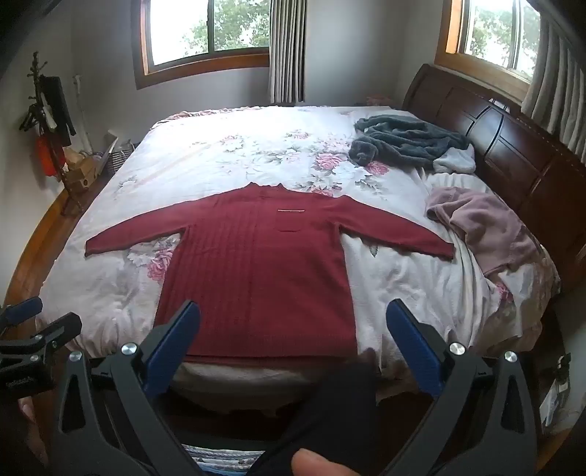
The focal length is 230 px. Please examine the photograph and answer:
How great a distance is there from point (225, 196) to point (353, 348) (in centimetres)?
63.1

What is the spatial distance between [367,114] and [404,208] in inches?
38.40

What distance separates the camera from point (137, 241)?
594 mm

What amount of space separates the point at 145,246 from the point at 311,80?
6.363ft

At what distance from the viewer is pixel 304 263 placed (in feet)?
1.884

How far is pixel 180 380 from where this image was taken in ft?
1.278

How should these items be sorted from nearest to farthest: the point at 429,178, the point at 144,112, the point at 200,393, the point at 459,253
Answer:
the point at 200,393, the point at 459,253, the point at 429,178, the point at 144,112

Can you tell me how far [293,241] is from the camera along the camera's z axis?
0.623m

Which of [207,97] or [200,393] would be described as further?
[207,97]

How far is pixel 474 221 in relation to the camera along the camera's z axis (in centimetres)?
57.9

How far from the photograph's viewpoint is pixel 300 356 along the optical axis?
1.375 feet

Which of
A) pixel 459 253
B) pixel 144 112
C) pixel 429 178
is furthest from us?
pixel 144 112

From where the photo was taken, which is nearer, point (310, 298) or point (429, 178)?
point (310, 298)

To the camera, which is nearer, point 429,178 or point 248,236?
point 248,236

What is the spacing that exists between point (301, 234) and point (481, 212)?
0.624 metres

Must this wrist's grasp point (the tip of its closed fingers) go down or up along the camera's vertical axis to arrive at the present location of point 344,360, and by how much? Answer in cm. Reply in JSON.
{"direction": "down", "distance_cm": 21.3}

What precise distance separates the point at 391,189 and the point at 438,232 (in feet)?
0.821

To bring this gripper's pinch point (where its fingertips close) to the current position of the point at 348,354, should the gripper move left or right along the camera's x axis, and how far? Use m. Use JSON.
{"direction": "right", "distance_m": 0.111}

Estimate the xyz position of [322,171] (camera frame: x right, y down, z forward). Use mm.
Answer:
(115, -279, 883)

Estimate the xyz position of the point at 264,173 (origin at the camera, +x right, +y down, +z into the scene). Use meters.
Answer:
(-0.118, -0.272, 0.894)

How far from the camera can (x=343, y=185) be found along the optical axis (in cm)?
80.5

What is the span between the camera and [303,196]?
762mm

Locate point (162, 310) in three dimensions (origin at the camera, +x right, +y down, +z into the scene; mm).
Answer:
(-313, 166, 453)

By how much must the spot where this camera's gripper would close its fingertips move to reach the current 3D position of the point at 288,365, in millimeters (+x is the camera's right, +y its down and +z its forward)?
(-12, 220, 281)

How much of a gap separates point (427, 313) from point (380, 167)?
657mm

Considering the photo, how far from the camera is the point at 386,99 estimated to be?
1.661 m

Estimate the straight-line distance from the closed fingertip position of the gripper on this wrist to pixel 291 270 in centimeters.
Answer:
43.4
